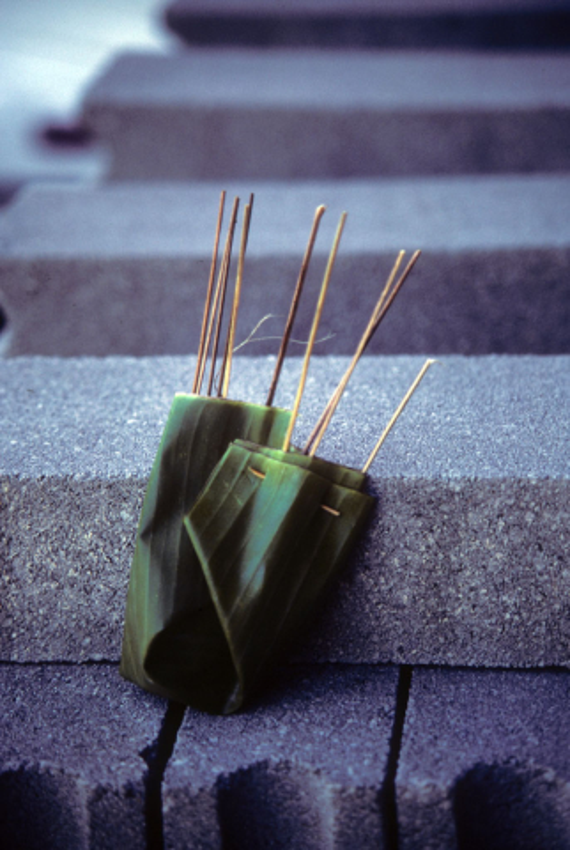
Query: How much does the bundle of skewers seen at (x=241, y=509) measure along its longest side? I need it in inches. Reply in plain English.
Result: 9.4 inches, roughly.
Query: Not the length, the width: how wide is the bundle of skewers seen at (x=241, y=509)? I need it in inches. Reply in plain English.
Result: About 3.9 inches across.
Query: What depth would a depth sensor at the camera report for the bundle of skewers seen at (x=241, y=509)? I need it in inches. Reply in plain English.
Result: It's 23.0 inches away.
